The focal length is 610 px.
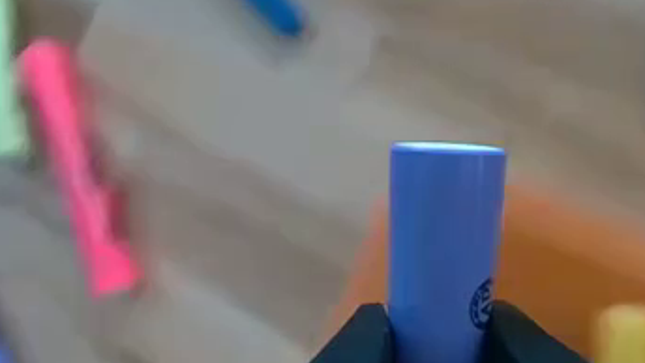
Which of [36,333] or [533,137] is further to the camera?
[36,333]

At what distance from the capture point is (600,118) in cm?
20.3

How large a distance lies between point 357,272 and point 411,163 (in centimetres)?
15.2

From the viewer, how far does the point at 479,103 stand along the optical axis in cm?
22.1

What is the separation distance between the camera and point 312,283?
0.241 metres

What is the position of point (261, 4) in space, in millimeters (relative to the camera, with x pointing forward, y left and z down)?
(250, 23, -70)

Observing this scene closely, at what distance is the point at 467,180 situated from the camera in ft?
0.275

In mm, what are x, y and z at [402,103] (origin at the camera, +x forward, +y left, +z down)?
(232, -31, -30)

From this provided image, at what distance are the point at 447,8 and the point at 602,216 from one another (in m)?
0.096

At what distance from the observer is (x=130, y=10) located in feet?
0.943

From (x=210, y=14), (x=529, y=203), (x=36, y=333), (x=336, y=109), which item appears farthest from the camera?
(x=36, y=333)

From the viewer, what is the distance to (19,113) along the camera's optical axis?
0.968 ft

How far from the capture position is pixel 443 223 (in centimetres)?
8.4

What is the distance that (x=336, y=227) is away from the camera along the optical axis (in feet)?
0.783

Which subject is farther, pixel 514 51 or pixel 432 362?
pixel 514 51

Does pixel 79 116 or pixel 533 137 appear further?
pixel 79 116

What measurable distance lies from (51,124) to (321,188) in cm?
12.7

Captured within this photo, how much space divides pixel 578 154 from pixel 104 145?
20.5 cm

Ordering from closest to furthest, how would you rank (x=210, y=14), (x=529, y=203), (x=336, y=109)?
1. (x=529, y=203)
2. (x=336, y=109)
3. (x=210, y=14)

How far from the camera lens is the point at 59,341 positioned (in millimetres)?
289

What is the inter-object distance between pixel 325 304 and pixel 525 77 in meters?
0.115

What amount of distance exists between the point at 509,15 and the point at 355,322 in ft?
0.537

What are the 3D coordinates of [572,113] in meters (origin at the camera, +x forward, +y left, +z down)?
(0.207, -0.088, -0.024)
